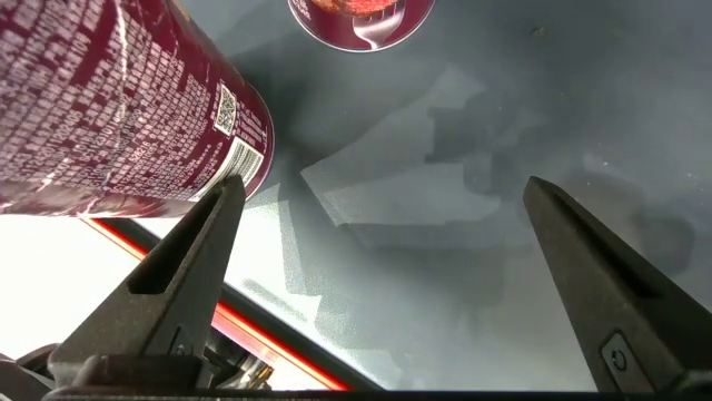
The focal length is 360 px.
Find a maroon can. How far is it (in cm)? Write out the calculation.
Pixel: (359, 26)
Edge pixels: (302, 26), (419, 26)
Size in the image = 419 − 302 = 117 px
Physical size ≈ 4.9 cm
Distance from the camera = focal length × physical size / size in the image = 360 × 4.9 / 117 = 15.1 cm
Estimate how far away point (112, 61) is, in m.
0.06
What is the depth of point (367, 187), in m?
0.16
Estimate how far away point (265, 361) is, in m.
0.16
